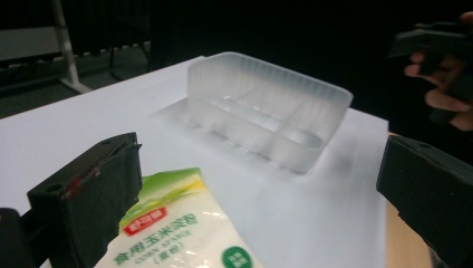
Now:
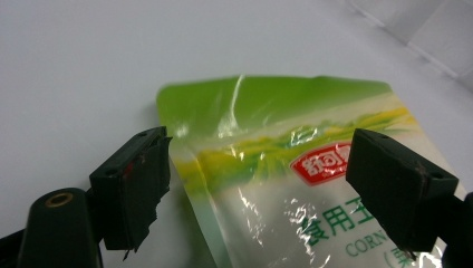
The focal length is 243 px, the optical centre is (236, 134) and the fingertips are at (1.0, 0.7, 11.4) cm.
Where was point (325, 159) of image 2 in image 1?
[142, 220]
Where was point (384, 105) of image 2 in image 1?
[187, 182]
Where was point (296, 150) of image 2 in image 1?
[129, 219]
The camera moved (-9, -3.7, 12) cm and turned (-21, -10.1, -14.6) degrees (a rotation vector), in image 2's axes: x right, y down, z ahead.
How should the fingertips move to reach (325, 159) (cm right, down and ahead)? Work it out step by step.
In image 1: (142, 220)
Lens distortion: small
Corrected for the turn = (142, 220) rotated by (21, 10.1, 14.6) degrees = (185, 108)
Parallax in x = 185 − 325 = -140 px
Pixels from centre = 185 − 236 = -51 px
Depth = (focal length × move right − pixels from centre × move ahead) ÷ parallax = (243 × (-9) − (-51) × 12) ÷ (-140) = (-2187 − (-612)) ÷ (-140) = -1575 ÷ (-140) = 11.2 cm
Right of the camera = (x − centre x) × depth ÷ focal length = (325 − 236) × 11.2 ÷ 243 = 4.1 cm
Down from the camera = (y − centre y) × depth ÷ focal length = (159 − 134) × 11.2 ÷ 243 = 1.2 cm
Offset = (right, down, depth) − fingertips = (4.1, 1.2, 11.2) − (1.0, 0.7, 11.4) = (3.1, 0.5, -0.2) cm
Between the fingers? maybe
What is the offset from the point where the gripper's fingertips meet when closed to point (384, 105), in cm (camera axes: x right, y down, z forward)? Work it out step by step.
In image 1: (187, 182)
Lens distortion: small
Corrected for the turn = (187, 182) rotated by (21, 10.1, 14.6) degrees = (231, 84)
Parallax in x = 231 − 384 = -153 px
Pixels from centre = 231 − 236 = -5 px
Depth = (focal length × move right − pixels from centre × move ahead) ÷ parallax = (243 × (-9) − (-5) × 12) ÷ (-153) = (-2187 − (-60)) ÷ (-153) = -2127 ÷ (-153) = 13.9 cm
Right of the camera = (x − centre x) × depth ÷ focal length = (384 − 236) × 13.9 ÷ 243 = 8.5 cm
Down from the camera = (y − centre y) × depth ÷ focal length = (105 − 134) × 13.9 ÷ 243 = -1.7 cm
Offset = (right, down, depth) − fingertips = (8.5, -1.7, 13.9) − (1.0, 0.7, 11.4) = (7.5, -2.4, 2.5) cm
Between the fingers? no
